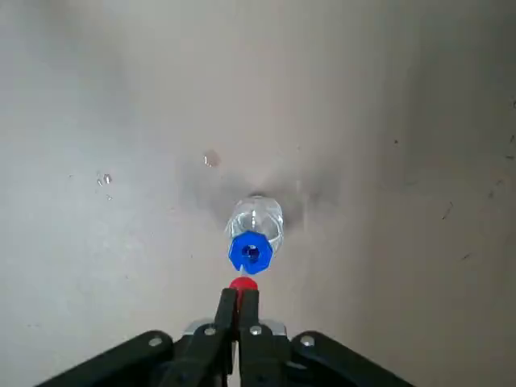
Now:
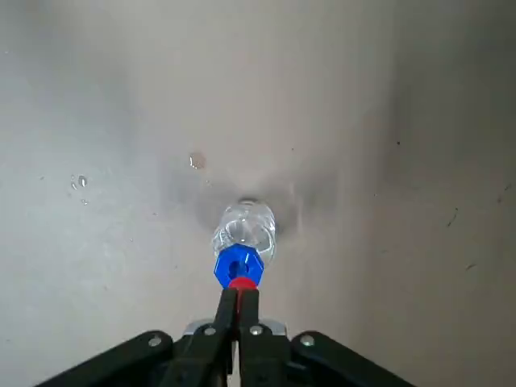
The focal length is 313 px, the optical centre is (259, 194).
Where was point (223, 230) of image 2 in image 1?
[235, 221]
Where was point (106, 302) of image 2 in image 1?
[125, 292]
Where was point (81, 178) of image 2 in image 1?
[106, 175]
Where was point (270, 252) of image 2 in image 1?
[278, 241]
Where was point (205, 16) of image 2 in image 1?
[219, 29]
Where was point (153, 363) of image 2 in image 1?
on the gripper
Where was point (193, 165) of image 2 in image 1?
[207, 163]
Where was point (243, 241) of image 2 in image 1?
[254, 228]
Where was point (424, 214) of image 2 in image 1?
[422, 208]
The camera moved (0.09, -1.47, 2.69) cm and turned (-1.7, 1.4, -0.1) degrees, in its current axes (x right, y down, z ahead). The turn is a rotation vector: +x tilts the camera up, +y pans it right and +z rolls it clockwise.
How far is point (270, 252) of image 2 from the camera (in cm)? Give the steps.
In image 1: (278, 241)
Lens distortion: small
Corrected for the turn = (278, 241) rotated by (1.7, -1.4, 0.1) degrees = (270, 232)
Disparity in y = 232 − 252 = -20 px
Pixels from centre = 232 − 194 = 38 px
Depth = (focal length × move down − pixels from centre × move ahead) / disparity = (313 × (-1.47) − 38 × 2.69) / (-20) = (-460.11 − 102.22) / (-20) = -562.33 / (-20) = 28.1 cm
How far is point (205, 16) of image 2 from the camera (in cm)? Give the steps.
In image 1: (219, 29)
Lens distortion: small
Corrected for the turn = (219, 29) rotated by (1.7, -1.4, 0.1) degrees = (211, 16)
Disparity in x = 211 − 205 = 6 px, too small to triangulate
Depth ≈ 28.4 cm
